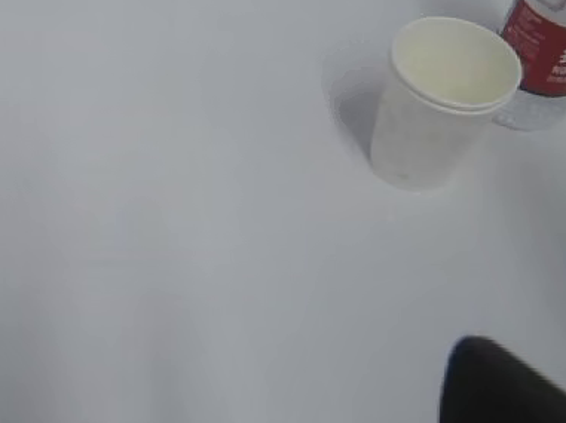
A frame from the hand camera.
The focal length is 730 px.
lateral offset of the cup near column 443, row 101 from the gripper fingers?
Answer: Best guess: 5.1 in to the right.
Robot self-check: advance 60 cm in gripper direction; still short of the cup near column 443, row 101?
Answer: No.
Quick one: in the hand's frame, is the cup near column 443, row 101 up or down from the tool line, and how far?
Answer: The gripper should go 1.1 in down.
